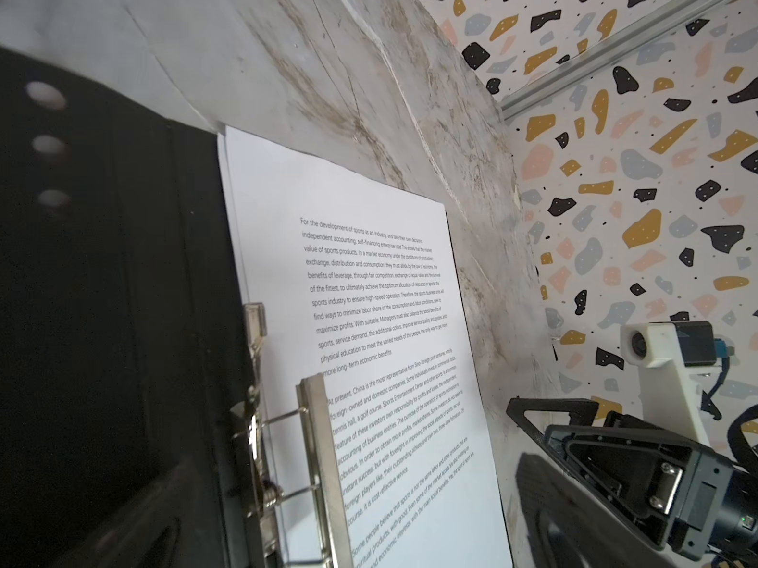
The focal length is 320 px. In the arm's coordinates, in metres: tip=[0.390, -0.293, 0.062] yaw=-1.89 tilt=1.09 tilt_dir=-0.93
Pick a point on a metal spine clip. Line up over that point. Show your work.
Metal spine clip: pixel (263, 494)
Spot straight below the gripper: (269, 467)
Error right in the image ≈ -0.005 m
Error up in the image ≈ -0.007 m
Image right, in the arm's axes = (cos(yaw), sin(yaw)) = (cos(-1.89), sin(-1.89)) = (-0.314, -0.949)
Image up, in the arm's axes = (-sin(yaw), cos(yaw)) = (0.949, -0.314)
Move = error right × image right + error up × image up = -0.005 × (-0.314, -0.949) + (-0.007) × (0.949, -0.314) = (-0.005, 0.007) m
New position = tip + move = (0.390, -0.293) + (-0.005, 0.007) = (0.385, -0.286) m
Distance to move = √((-0.005)² + 0.007²) = 0.009 m
Already lined up (within 0.02 m)? 0.009 < 0.02, so yes
